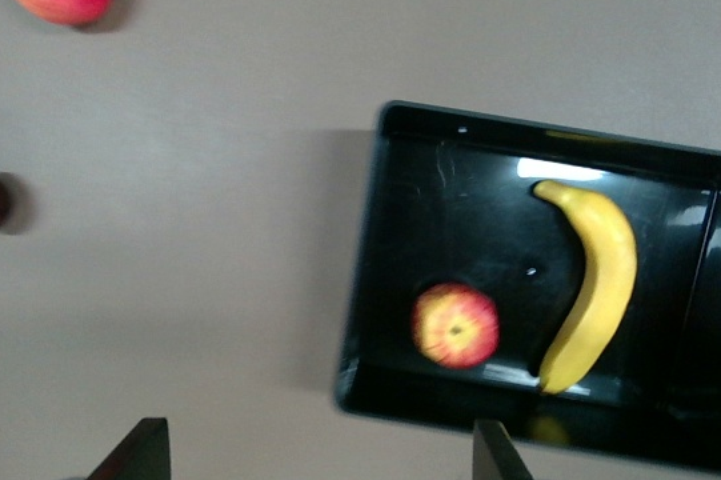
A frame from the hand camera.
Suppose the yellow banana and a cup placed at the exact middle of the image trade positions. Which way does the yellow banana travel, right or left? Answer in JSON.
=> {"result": "left"}
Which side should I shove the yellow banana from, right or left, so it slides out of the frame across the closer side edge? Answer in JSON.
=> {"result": "left"}
